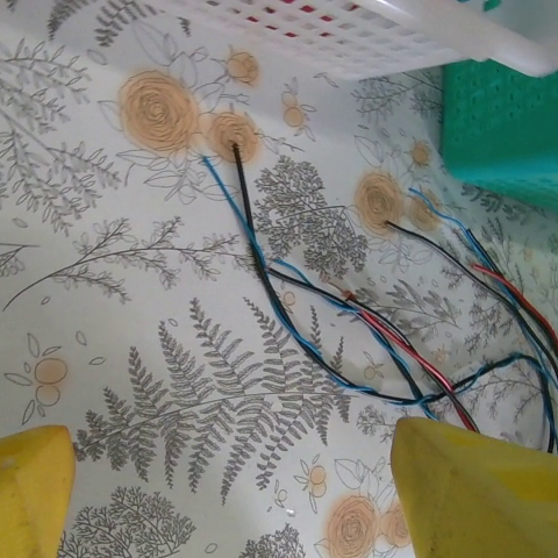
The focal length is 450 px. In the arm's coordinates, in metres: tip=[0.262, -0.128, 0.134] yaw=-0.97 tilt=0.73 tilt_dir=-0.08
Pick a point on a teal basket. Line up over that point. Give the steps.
Teal basket: pixel (515, 130)
Spot straight below the gripper: (98, 381)
Offset right in the image ~ 0.211 m
Offset up in the image ~ 0.129 m
Image right, in the arm's axes = (cos(yaw), sin(yaw)) = (cos(-0.97), sin(-0.97)) = (0.565, -0.825)
Image up, in the arm's axes = (-sin(yaw), cos(yaw)) = (0.825, 0.565)
Move = offset right * image right + offset up * image up = 0.211 * (0.565, -0.825) + 0.129 * (0.825, 0.565) = (0.226, -0.101) m
New position = tip + move = (0.262, -0.128) + (0.226, -0.101) = (0.488, -0.229) m
Length of the move = sqrt(0.226**2 + (-0.101)**2) = 0.248 m
Lined up to begin with (within 0.02 m)? 0.248 >= 0.02, so no
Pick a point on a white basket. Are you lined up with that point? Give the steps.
White basket: pixel (367, 37)
Spot straight below the gripper: (98, 381)
Offset right in the image ~ 0.100 m
Offset up in the image ~ 0.150 m
Image right, in the arm's axes = (cos(yaw), sin(yaw)) = (cos(-0.97), sin(-0.97)) = (0.565, -0.825)
Image up, in the arm's axes = (-sin(yaw), cos(yaw)) = (0.825, 0.565)
Move = offset right * image right + offset up * image up = 0.100 * (0.565, -0.825) + 0.150 * (0.825, 0.565) = (0.180, 0.002) m
New position = tip + move = (0.262, -0.128) + (0.180, 0.002) = (0.442, -0.126) m
Length of the move = sqrt(0.180**2 + 0.002**2) = 0.180 m
Lined up (within 0.02 m)? 0.180 >= 0.02, so no
